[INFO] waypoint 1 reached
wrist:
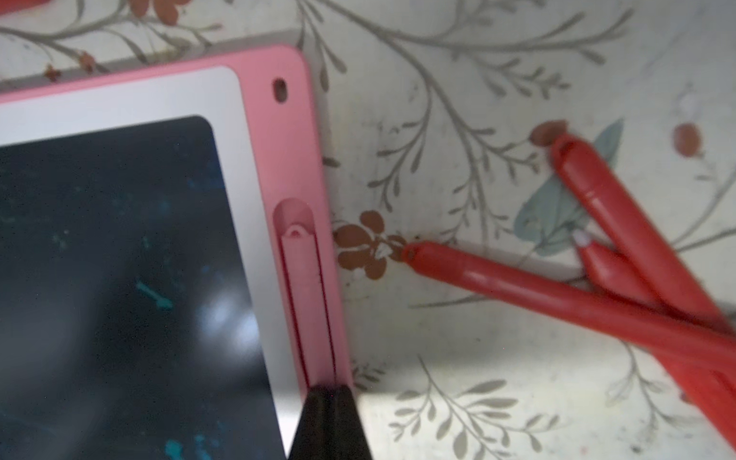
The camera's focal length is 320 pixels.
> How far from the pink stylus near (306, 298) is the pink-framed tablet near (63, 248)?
6.7 centimeters
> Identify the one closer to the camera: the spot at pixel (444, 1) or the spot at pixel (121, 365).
the spot at pixel (444, 1)
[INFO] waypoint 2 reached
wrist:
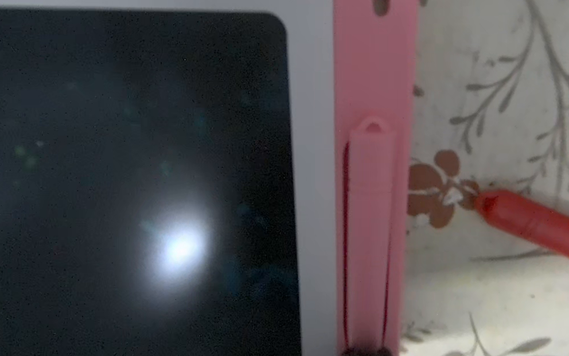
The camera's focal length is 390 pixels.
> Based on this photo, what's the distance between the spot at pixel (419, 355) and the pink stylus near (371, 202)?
4.9 centimeters
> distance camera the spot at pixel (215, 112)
7.7 centimeters
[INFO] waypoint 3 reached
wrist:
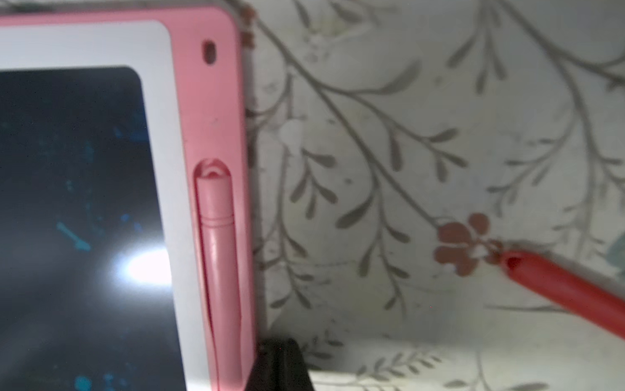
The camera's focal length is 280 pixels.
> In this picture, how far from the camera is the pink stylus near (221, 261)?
7.9 centimeters
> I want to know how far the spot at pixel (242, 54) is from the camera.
6.7 centimeters
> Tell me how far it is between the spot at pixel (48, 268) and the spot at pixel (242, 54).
8.3 centimeters
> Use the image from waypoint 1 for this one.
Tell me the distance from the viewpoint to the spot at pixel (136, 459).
10.3 centimeters
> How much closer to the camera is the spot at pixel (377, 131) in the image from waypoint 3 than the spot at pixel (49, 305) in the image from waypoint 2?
2.1 centimeters
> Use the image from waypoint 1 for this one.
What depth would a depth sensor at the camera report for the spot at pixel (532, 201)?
8.5 centimeters
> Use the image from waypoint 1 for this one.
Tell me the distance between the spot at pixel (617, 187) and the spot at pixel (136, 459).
16.0 centimeters
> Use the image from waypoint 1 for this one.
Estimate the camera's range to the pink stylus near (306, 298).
8.7 centimeters
